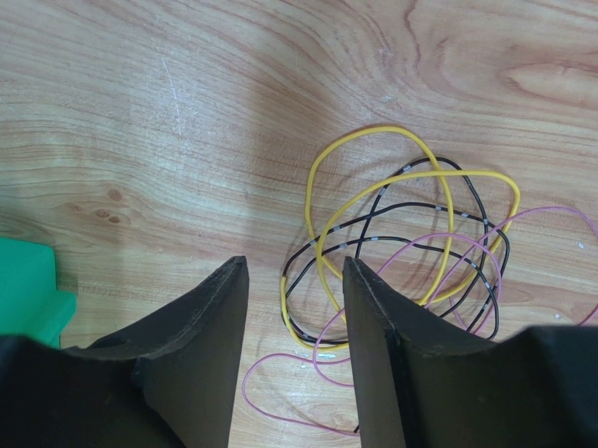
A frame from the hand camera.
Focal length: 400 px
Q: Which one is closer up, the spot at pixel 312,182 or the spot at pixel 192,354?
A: the spot at pixel 192,354
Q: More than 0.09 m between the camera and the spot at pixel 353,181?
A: yes
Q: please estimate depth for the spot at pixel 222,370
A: 0.096 m
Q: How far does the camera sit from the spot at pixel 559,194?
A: 0.168 m
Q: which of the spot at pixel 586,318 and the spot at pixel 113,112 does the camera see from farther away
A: the spot at pixel 586,318
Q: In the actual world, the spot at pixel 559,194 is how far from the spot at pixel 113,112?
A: 0.181 m
